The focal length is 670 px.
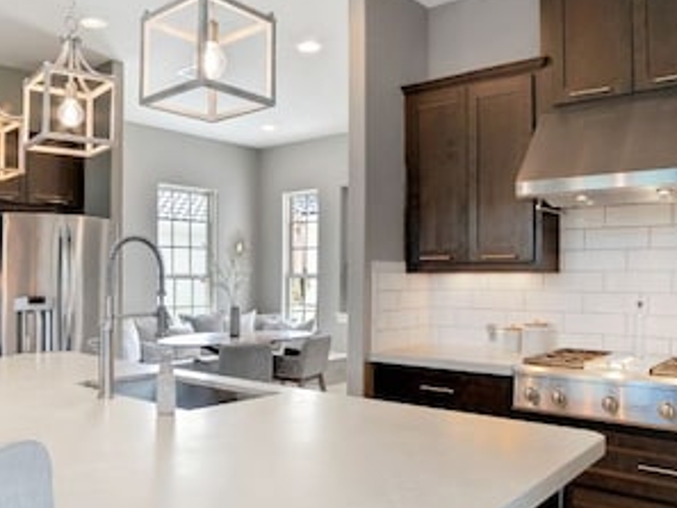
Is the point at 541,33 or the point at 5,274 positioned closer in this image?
the point at 541,33

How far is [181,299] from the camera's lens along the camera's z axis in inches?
340

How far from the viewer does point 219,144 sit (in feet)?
29.5

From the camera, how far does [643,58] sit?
332 cm

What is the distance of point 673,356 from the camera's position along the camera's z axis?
347 centimetres

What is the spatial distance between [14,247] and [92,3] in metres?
1.65

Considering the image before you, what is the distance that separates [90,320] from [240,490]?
369 centimetres

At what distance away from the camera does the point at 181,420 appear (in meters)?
1.92

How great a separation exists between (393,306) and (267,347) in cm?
199

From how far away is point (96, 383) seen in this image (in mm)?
2508

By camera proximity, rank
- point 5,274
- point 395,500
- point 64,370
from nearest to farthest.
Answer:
point 395,500, point 64,370, point 5,274

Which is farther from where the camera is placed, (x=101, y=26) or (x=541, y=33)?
(x=101, y=26)

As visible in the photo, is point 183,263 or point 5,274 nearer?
point 5,274

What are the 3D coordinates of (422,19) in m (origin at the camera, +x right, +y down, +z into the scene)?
(0.51, -1.46, 4.34)

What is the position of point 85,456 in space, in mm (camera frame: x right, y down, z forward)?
(-598, 480, 1523)

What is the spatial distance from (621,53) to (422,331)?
6.18 ft

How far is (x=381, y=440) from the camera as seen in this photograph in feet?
5.72

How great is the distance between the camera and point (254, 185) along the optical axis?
30.9 ft

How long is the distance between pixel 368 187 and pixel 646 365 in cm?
167

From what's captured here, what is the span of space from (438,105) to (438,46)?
58 cm

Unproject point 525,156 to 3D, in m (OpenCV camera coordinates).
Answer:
(0.96, -0.50, 3.59)

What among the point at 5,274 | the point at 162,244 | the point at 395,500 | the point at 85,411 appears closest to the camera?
the point at 395,500

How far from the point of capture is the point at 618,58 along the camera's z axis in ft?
11.1
